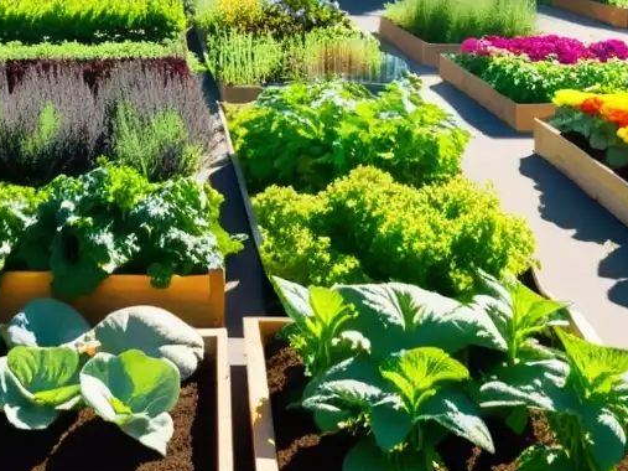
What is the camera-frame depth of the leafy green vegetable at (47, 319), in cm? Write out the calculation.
Edge pixels: (4, 330), (90, 328)
True span parallel to the image plane ≈ 27.5 cm
Apparent span = √((90 − 4)² + (330 − 328)²) = 86 px
Focal length ≈ 1190 px
Depth = focal length × true span / apparent span = 1190 × 27.5 / 86 = 380.5 cm
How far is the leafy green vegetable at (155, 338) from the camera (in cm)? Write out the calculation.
Edge pixels: (99, 321), (203, 356)
True span parallel to the image plane ≈ 33.5 cm
Apparent span = √((203 − 99)² + (356 − 321)²) = 110 px
Depth = focal length × true span / apparent span = 1190 × 33.5 / 110 = 362.4 cm
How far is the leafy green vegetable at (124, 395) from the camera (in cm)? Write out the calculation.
Edge pixels: (140, 350), (141, 444)
True span parallel to the image plane ≈ 25.0 cm
Apparent span = √((141 − 140)² + (444 − 350)²) = 94 px
Depth = focal length × true span / apparent span = 1190 × 25.0 / 94 = 316.5 cm
